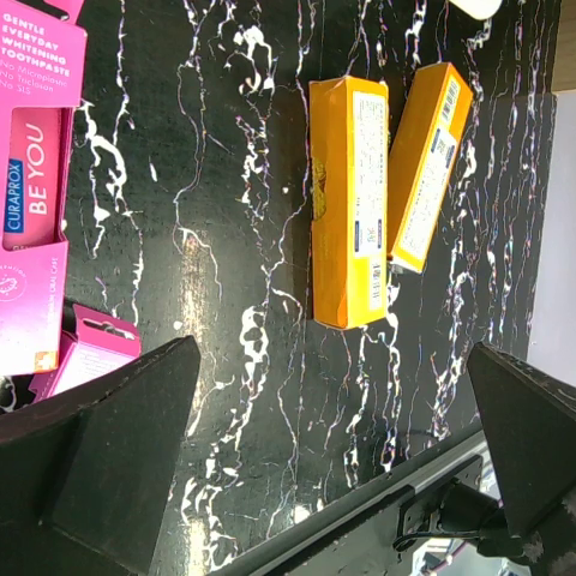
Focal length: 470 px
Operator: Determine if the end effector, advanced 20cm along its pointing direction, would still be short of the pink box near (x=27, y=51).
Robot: No.
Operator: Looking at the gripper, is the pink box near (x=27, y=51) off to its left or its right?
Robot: Left.
